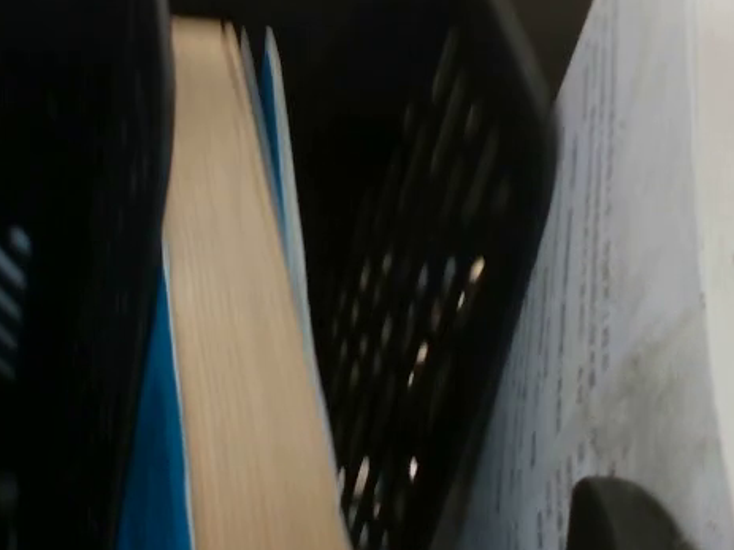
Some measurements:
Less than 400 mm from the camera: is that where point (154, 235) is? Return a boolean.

True

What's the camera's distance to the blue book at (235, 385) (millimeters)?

It's 178 mm away.

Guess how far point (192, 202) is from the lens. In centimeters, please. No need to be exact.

I'd say 20 cm.

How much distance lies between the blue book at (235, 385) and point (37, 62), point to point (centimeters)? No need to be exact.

It comes to 13 cm.

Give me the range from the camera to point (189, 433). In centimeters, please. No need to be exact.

About 17 cm.

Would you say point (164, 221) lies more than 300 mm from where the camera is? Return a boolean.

False

